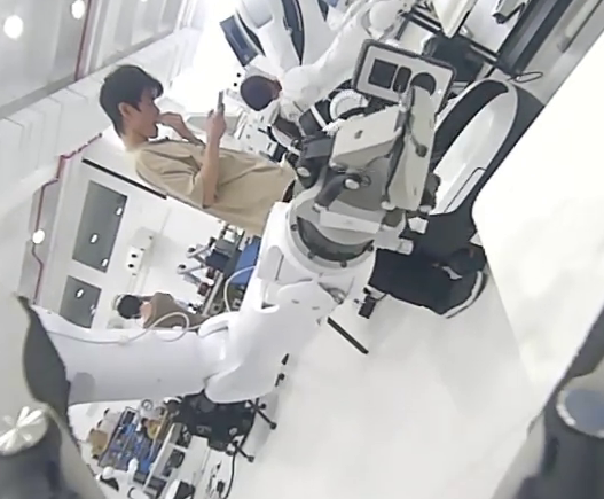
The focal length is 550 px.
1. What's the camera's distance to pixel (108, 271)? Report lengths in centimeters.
577.5
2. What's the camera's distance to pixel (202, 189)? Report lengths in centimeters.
182.3
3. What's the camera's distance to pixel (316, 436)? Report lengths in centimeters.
318.4
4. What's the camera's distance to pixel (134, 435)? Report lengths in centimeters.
481.4
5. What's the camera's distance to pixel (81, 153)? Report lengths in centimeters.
549.2
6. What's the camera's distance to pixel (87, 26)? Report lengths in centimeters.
555.8
